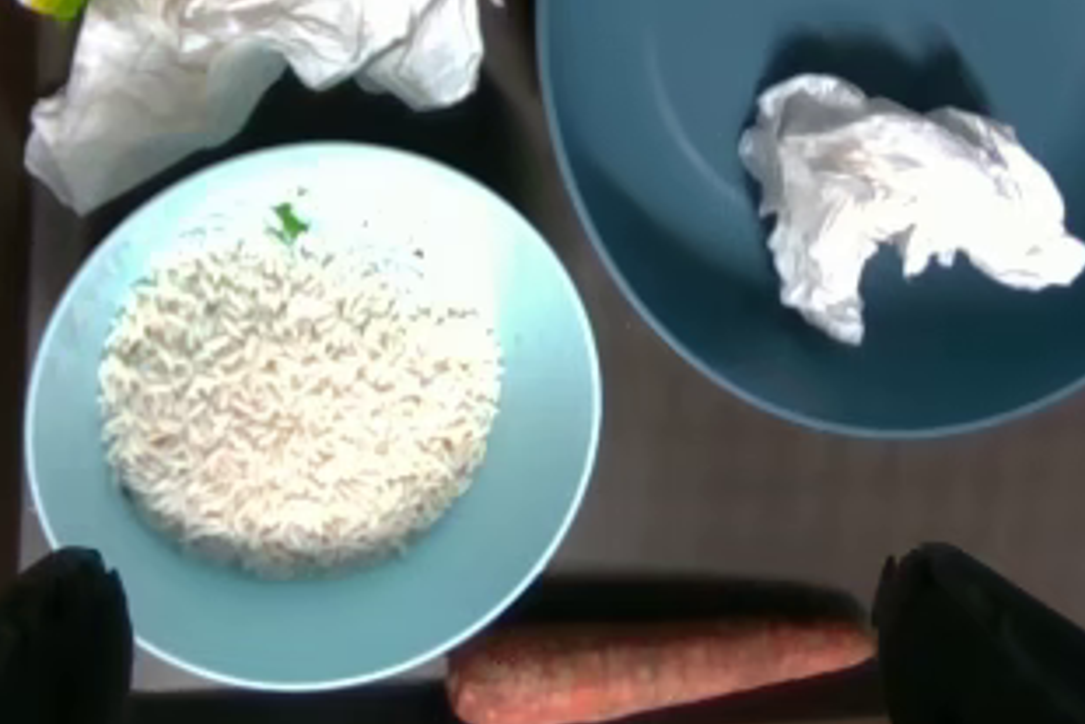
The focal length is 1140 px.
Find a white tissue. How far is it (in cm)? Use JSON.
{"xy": [880, 173], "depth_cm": 27.6}
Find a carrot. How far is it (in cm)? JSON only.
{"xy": [537, 676], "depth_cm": 28.6}
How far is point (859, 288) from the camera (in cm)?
30.4
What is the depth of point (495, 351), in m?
0.28
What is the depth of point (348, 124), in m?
0.28
